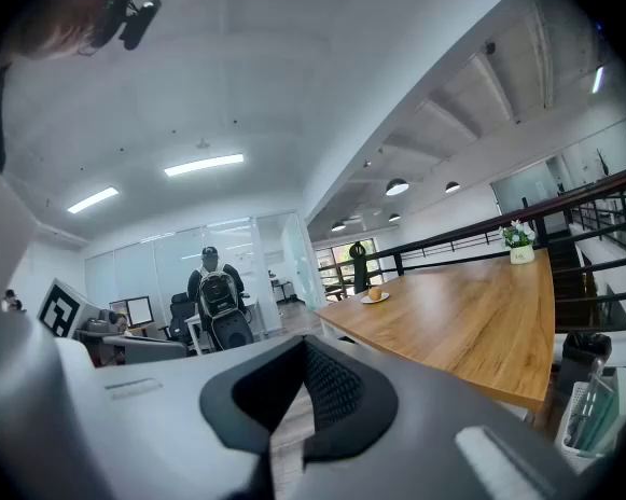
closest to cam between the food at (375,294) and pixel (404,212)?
The food at (375,294) is the nearer one.
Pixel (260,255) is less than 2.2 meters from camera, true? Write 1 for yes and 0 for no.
0
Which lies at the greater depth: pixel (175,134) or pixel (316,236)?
The farther one is pixel (316,236).
